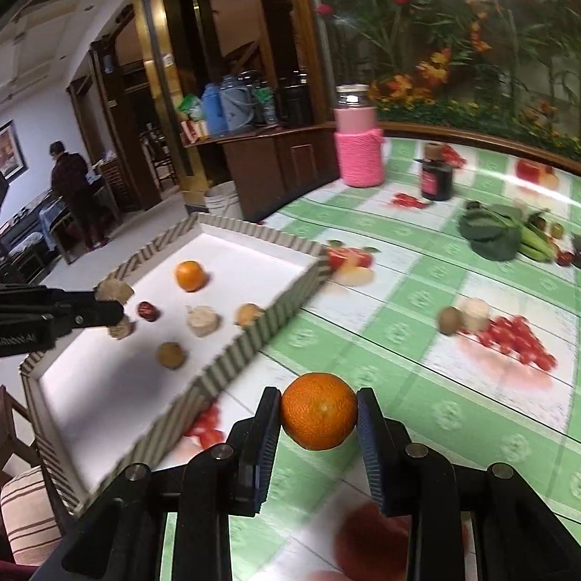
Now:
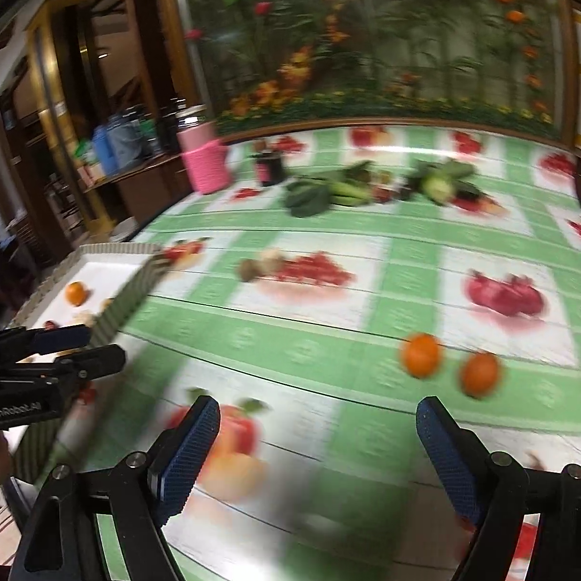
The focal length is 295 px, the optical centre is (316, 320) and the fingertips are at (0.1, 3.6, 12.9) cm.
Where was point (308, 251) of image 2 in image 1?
[508, 312]
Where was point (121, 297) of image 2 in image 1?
[273, 309]
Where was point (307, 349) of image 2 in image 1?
[519, 448]
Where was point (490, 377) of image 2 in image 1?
out of view
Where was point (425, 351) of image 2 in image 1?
out of view
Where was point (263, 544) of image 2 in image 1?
out of view
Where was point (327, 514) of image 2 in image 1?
out of view
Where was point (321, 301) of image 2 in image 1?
[529, 386]
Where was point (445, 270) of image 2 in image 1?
out of view
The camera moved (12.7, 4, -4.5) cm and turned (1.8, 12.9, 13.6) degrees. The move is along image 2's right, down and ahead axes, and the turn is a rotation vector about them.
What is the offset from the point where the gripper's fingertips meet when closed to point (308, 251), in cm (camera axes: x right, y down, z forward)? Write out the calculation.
Same point in image 1: (508, 312)
Lens distortion: too large to triangulate
Depth ≈ 32.1 cm
Right of the camera = (x − centre x) × depth / focal length = (308 − 316) × 32.1 / 295 = -0.9 cm
Down from the camera = (y − centre y) × depth / focal length = (251 − 320) × 32.1 / 295 = -7.5 cm
From the fingertips = (right, down, depth) − fingertips = (-0.9, -7.5, 32.1) − (0.1, 3.6, 12.9) = (-1.0, -11.1, 19.2) cm
Between the fingers? no
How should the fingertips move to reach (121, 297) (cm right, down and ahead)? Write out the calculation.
Same point in image 1: (273, 309)
Lens distortion: too large to triangulate
Depth ≈ 27.3 cm
Right of the camera ≈ -21.6 cm
Down from the camera ≈ -2.5 cm
From the fingertips = (right, down, depth) − fingertips = (-21.6, -2.5, 27.3) − (0.1, 3.6, 12.9) = (-21.7, -6.1, 14.4) cm
Between the fingers? no
